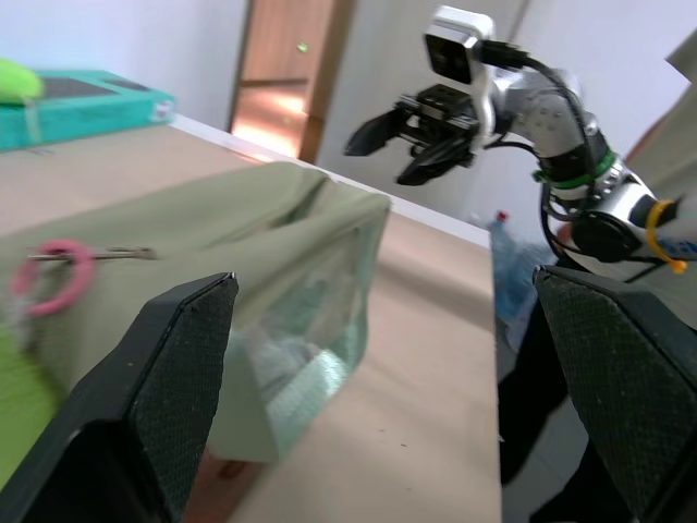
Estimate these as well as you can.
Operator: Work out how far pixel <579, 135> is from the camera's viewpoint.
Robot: 0.371m
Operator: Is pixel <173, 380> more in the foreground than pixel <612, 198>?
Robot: yes
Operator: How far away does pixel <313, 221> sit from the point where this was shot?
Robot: 0.223m
